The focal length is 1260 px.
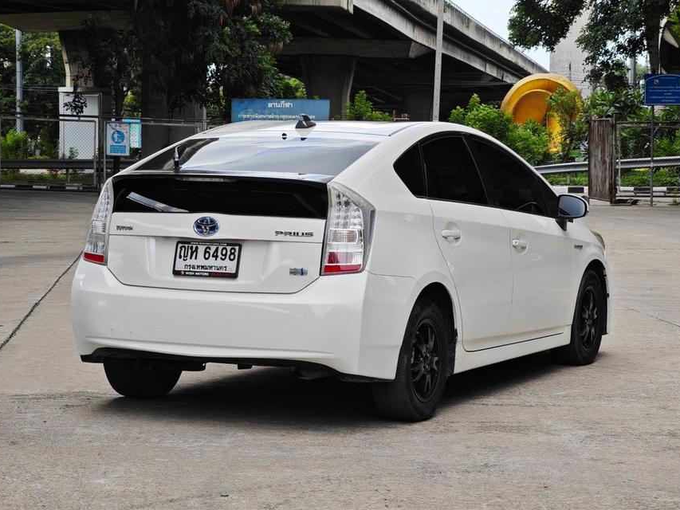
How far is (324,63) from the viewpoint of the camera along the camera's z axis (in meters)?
57.9

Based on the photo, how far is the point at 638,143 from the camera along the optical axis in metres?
49.7

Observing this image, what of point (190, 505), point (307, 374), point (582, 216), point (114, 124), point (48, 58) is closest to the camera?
point (190, 505)

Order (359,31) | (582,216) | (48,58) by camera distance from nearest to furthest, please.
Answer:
1. (582,216)
2. (359,31)
3. (48,58)

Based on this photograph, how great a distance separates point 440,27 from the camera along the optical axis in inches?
1775

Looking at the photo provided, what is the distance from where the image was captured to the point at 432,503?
15.0ft

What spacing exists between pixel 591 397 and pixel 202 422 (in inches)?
88.5

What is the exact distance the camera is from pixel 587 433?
19.4ft

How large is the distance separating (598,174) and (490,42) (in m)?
35.5

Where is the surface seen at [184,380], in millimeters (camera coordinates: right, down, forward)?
(-916, 740, 7405)

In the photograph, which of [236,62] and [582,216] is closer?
[582,216]

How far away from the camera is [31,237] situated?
62.4 ft

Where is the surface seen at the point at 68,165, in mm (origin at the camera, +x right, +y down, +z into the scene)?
(-8660, -2865, 40128)

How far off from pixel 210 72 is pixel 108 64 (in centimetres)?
503

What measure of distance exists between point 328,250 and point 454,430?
1.06 m

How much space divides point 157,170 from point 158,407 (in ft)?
4.07

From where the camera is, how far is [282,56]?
6360 cm

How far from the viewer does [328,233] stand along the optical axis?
5.71 metres

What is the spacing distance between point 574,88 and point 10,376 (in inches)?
2186

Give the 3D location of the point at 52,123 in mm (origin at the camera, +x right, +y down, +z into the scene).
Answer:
(-15117, -6889, 65966)

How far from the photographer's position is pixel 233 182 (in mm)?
5870

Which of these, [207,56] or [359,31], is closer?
[207,56]

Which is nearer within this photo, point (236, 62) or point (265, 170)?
point (265, 170)
